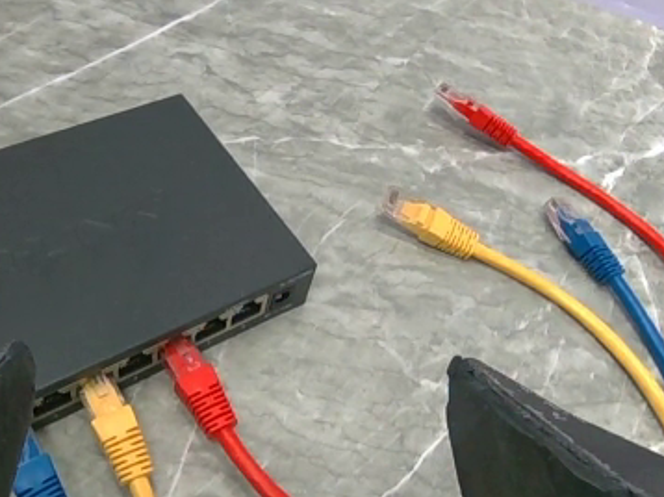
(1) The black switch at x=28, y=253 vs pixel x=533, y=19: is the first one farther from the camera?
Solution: No.
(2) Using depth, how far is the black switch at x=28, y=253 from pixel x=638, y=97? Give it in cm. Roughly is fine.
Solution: 33 centimetres.
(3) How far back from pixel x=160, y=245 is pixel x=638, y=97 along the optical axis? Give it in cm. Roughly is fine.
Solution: 16 centimetres.
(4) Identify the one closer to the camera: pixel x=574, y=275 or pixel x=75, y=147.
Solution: Pixel x=75, y=147.
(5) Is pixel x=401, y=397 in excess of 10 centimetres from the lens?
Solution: Yes.
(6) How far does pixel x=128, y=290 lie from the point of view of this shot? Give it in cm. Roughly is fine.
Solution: 24 centimetres.
